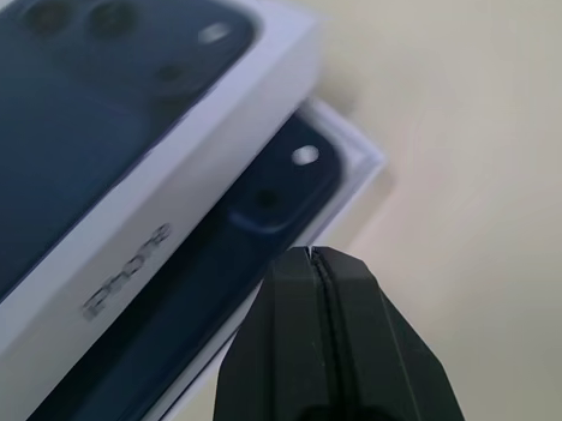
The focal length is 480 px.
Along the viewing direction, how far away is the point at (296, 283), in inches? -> 2.9
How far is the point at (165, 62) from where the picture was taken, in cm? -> 12.7
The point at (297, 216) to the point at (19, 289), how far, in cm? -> 7.8
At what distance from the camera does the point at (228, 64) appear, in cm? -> 12.8
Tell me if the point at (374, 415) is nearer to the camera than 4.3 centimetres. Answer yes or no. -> No.
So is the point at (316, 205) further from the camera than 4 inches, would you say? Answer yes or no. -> Yes.
